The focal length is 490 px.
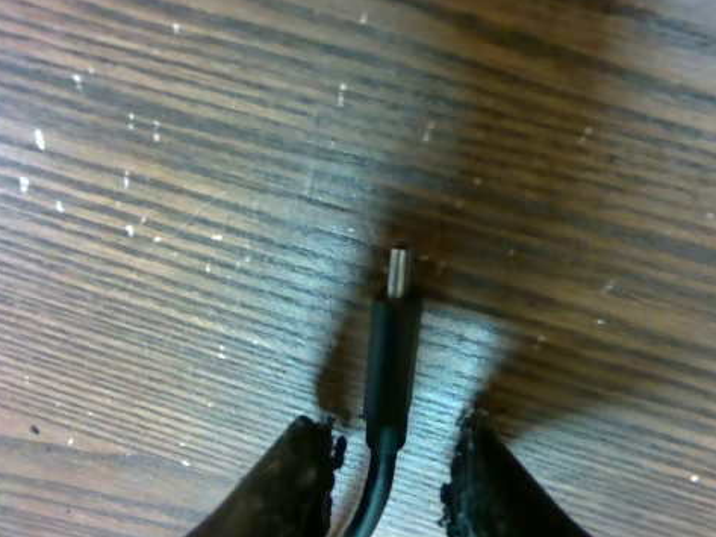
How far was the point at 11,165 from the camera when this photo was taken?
9.1 cm

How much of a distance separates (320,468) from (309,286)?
0.032 meters

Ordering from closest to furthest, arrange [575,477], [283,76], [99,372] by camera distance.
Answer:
[283,76], [575,477], [99,372]

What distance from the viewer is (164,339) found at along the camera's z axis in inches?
4.07

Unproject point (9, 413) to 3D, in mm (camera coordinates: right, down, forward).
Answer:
(-89, 37, 133)

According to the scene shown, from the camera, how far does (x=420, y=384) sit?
91mm

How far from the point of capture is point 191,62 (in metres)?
0.072

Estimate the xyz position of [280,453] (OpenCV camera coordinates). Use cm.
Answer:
(-1.2, 2.8, 7.6)

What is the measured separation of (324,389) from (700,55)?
0.081 m

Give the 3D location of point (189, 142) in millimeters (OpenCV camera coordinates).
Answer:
(-26, -20, 79)

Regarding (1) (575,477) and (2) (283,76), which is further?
(1) (575,477)

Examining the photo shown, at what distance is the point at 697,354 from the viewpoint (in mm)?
73

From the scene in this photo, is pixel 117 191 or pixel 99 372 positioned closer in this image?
pixel 117 191

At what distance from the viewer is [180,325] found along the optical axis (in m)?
0.100

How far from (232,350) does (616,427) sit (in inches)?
2.91

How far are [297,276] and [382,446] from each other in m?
0.036

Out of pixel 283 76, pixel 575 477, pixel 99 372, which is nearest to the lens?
pixel 283 76

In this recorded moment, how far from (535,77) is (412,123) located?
0.056ft

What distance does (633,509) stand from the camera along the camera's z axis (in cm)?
9.3

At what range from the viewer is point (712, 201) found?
62mm

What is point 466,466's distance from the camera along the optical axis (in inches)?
3.44

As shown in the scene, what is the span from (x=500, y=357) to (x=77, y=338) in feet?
0.291

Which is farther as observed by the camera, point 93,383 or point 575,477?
point 93,383
